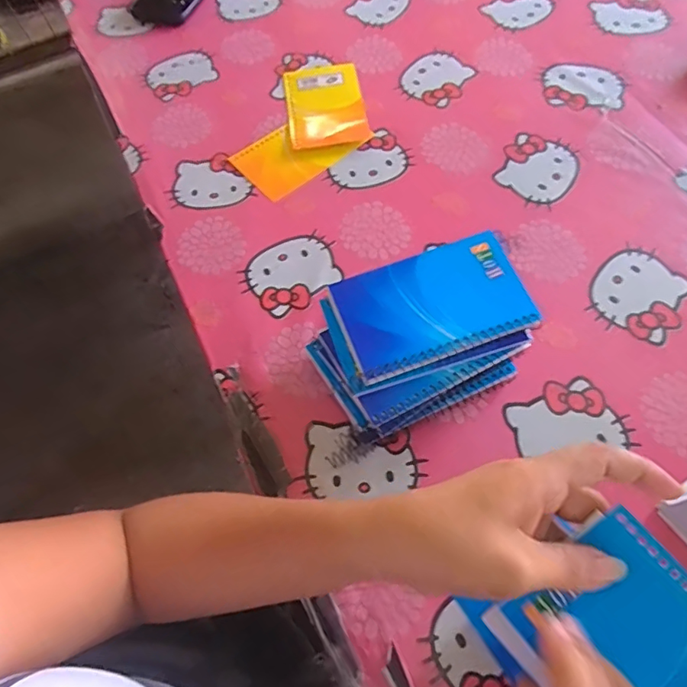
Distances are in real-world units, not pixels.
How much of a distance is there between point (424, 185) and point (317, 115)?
145mm

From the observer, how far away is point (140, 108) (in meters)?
0.581

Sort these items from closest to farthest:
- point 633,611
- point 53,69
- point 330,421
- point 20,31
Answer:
point 633,611 < point 330,421 < point 53,69 < point 20,31

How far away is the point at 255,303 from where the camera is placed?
450 mm

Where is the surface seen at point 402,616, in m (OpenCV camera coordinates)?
(0.038, 0.174, 0.333)

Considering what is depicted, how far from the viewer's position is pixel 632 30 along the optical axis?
1.941 feet

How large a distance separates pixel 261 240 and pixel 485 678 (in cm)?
37.6

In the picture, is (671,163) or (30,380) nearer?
(671,163)

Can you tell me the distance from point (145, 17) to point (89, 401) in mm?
956

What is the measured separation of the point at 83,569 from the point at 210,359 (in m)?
0.186

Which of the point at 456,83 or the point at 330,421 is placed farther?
the point at 456,83

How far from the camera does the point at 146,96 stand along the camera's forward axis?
1.952 ft

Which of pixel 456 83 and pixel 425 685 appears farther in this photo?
pixel 456 83

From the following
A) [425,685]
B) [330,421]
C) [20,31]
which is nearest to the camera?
[425,685]

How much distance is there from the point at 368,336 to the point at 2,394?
4.225ft

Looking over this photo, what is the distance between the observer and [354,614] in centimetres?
33.6

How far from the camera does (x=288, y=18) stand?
63.9 centimetres

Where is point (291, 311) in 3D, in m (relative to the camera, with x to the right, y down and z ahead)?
(-0.044, -0.028, 0.447)

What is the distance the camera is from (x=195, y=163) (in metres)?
0.536

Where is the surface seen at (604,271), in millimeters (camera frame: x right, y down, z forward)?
(223, -62, 447)

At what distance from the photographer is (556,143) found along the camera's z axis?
517 mm

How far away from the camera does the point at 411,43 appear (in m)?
0.600

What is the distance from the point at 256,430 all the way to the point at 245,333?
0.086 m
